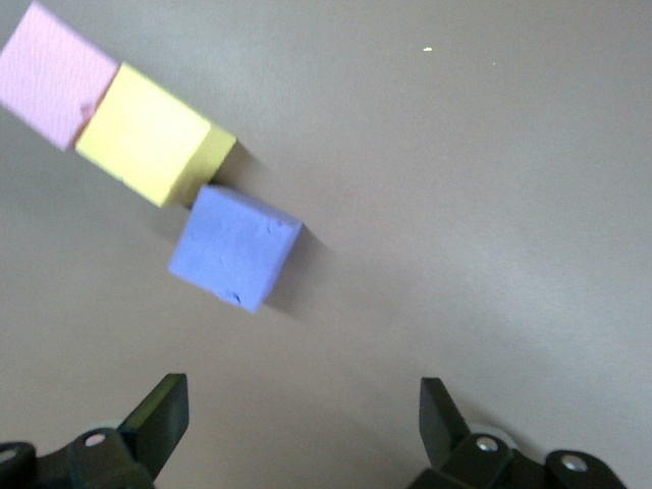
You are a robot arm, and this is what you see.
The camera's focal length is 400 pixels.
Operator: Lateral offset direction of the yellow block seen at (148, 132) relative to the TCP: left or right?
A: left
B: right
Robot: A
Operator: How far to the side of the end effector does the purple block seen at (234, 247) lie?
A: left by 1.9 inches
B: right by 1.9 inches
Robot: A
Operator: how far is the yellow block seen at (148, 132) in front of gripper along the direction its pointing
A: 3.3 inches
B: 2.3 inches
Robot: A
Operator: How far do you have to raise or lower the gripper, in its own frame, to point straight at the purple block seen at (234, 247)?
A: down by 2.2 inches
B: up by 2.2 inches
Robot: B
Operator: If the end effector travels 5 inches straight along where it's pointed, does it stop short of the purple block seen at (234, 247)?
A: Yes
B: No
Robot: B
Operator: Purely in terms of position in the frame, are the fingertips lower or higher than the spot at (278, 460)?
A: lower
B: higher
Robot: B
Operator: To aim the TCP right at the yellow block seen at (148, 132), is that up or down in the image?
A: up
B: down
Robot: A
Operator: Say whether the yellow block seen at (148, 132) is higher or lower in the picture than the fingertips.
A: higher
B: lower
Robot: A
